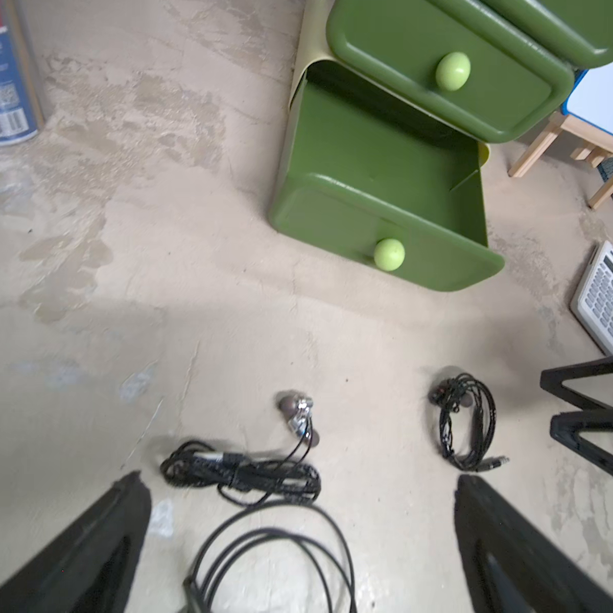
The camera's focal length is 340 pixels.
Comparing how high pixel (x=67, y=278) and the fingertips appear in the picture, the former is higher.
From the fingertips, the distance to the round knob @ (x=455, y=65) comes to 272 mm.
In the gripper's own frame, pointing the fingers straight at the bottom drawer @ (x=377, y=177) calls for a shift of 72 mm right and 34 mm up.
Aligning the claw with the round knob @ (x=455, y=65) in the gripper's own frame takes 106 mm right and 116 mm up.
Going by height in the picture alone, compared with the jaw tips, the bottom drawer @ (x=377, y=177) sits higher.
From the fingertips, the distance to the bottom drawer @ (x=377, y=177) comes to 306 mm.
